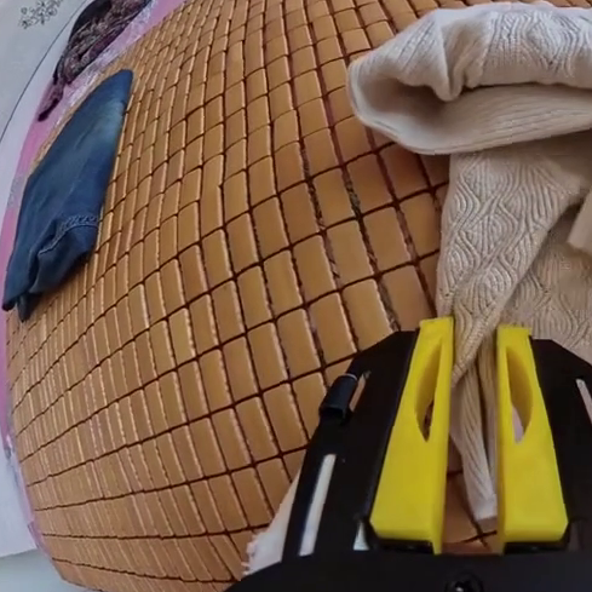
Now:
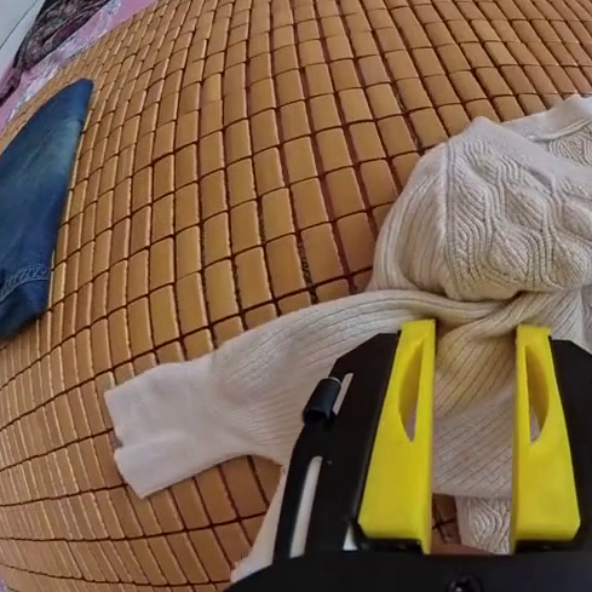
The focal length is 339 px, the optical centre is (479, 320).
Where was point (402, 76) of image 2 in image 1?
[398, 13]
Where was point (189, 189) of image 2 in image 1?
[216, 129]
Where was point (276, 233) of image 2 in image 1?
[284, 144]
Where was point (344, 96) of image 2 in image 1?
[346, 35]
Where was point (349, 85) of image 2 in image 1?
[350, 27]
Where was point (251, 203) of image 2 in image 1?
[264, 127]
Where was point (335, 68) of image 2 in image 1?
[339, 17]
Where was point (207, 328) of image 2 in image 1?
[221, 230]
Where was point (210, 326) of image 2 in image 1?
[223, 228]
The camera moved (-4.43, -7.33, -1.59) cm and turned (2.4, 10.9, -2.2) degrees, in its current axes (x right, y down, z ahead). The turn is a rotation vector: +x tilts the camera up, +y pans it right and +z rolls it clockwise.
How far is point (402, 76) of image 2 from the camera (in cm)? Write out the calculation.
Match in image 1: (398, 13)
Lens distortion: too large to triangulate
Depth ≈ 25.2 cm
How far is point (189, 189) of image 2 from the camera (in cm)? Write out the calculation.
Match in image 1: (216, 129)
Lens distortion: too large to triangulate
Depth ≈ 20.0 cm
